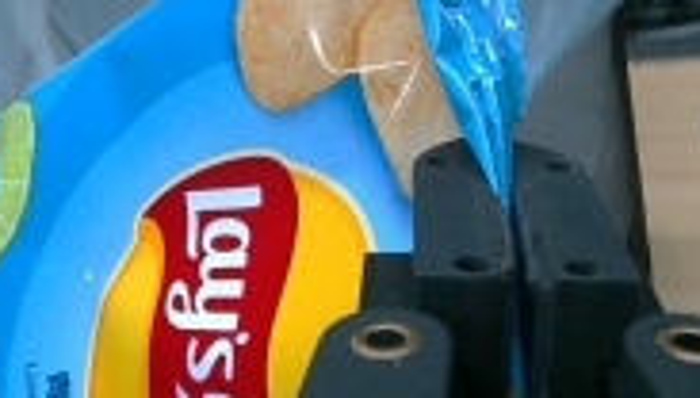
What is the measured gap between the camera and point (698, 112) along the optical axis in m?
0.488

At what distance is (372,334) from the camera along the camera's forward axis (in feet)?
0.245

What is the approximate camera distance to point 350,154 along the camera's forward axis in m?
0.143

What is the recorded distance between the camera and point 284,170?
15.0 centimetres

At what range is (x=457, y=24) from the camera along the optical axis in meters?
0.109

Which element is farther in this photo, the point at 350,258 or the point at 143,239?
the point at 143,239

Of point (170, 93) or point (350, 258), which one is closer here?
point (350, 258)

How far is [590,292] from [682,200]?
37.7 cm

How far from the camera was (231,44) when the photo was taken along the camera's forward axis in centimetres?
16.2

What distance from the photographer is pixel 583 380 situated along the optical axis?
0.079 meters

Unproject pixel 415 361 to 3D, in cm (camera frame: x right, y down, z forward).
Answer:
(0.6, 1.4, 7.0)

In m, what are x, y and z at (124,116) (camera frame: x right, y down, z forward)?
(-0.045, -0.016, 0.170)

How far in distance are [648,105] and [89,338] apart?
43.3cm

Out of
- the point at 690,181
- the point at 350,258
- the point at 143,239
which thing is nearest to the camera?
the point at 350,258

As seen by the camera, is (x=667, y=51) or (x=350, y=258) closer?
(x=350, y=258)

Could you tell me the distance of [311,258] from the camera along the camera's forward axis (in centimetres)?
14.1

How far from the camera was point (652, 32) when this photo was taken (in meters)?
2.049

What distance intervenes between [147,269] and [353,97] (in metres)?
0.051

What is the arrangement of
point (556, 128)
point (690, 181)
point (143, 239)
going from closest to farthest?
point (143, 239) → point (556, 128) → point (690, 181)

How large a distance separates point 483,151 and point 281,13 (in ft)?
0.226

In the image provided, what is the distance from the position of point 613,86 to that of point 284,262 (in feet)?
0.753

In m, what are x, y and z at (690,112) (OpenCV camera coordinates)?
(0.208, -0.053, 0.490)

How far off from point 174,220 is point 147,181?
0.011 metres
